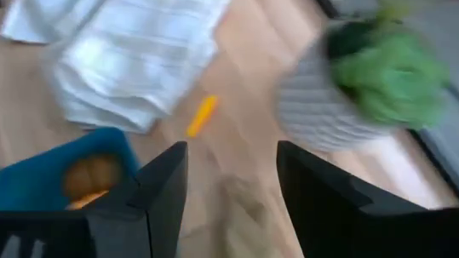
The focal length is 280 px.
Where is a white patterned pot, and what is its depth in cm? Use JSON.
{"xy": [322, 122], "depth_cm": 29.6}
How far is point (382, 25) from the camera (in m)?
0.27
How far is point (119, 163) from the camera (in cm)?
28.9
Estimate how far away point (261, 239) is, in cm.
30.2
